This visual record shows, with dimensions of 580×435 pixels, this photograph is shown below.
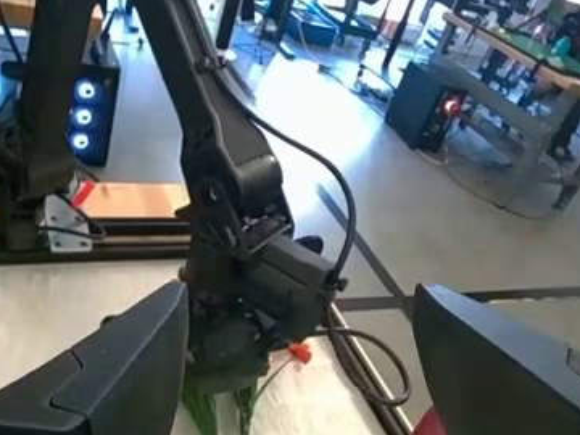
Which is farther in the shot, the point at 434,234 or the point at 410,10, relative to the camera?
the point at 410,10

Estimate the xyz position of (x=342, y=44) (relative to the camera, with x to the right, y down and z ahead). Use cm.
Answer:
(47.4, -158.9, 482.0)

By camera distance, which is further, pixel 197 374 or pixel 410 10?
pixel 410 10

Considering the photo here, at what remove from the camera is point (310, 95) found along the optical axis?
12.212 feet

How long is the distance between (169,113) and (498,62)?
2111 millimetres

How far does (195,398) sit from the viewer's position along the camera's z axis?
0.53 meters

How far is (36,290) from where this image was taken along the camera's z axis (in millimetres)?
590

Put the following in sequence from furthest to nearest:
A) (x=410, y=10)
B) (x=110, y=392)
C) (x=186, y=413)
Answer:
(x=410, y=10) > (x=186, y=413) > (x=110, y=392)

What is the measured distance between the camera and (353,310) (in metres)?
2.02

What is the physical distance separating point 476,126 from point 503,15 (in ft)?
2.50

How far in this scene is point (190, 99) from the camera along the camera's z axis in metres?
0.41

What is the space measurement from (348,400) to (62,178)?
0.42 meters

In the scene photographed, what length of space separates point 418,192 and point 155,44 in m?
2.75

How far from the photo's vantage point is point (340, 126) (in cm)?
346.6

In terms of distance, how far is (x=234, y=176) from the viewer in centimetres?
39.9

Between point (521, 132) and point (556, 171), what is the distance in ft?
1.64

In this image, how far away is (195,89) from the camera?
1.319ft

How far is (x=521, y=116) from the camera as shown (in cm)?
308.5

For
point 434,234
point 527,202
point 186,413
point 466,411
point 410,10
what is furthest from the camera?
point 410,10

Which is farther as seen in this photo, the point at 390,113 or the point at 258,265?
the point at 390,113

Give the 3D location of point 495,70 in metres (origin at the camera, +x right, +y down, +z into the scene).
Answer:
(1.317, -0.948, 3.415)

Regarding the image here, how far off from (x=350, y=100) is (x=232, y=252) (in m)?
3.64

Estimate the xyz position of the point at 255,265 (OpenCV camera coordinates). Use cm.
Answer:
(-2.8, 3.8, 42.0)
